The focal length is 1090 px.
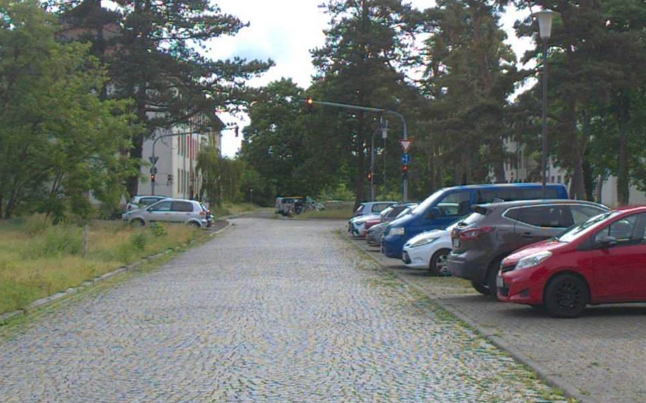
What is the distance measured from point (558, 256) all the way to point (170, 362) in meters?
6.51

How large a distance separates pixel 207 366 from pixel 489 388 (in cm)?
266

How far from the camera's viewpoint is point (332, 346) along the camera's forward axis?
11.5 m

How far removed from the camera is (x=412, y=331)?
1319cm

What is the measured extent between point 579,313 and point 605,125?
5016cm

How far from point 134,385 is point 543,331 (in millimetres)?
6115

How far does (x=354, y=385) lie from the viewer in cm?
908

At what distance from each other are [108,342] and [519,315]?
19.7 feet

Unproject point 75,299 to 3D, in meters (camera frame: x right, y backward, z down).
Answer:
(-4.03, -17.99, 1.53)

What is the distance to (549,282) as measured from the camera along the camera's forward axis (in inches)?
596

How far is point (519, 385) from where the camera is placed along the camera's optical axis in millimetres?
9608

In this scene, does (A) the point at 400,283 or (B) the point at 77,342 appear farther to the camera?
(A) the point at 400,283

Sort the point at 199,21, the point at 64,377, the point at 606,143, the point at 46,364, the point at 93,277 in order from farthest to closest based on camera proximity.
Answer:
the point at 199,21, the point at 606,143, the point at 93,277, the point at 46,364, the point at 64,377

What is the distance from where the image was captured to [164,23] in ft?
219

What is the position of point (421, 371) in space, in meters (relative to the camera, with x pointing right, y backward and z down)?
(0.89, -9.82, 1.47)

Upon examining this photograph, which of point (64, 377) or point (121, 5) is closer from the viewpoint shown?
point (64, 377)

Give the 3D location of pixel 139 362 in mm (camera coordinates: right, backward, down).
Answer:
(-1753, -10557, 1471)

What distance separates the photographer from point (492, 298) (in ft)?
59.4

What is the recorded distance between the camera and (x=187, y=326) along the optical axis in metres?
13.6

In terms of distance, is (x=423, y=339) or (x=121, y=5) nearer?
(x=423, y=339)

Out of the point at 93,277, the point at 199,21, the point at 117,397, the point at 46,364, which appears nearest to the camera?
the point at 117,397

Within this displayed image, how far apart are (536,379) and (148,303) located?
8.06 m

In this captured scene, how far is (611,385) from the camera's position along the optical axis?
9411mm
